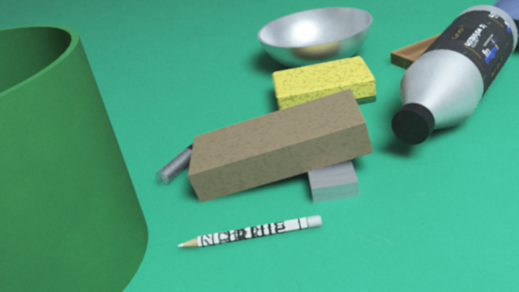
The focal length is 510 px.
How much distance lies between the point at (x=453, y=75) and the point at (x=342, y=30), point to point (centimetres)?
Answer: 26.2
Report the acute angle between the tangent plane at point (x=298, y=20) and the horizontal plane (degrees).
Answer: 70
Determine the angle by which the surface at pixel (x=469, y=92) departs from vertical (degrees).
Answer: 14
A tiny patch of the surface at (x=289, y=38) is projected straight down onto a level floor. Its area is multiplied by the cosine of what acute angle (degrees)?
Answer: 51
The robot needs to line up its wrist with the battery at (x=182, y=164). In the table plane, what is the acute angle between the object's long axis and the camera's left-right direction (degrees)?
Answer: 58
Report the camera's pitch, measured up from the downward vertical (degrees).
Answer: 60
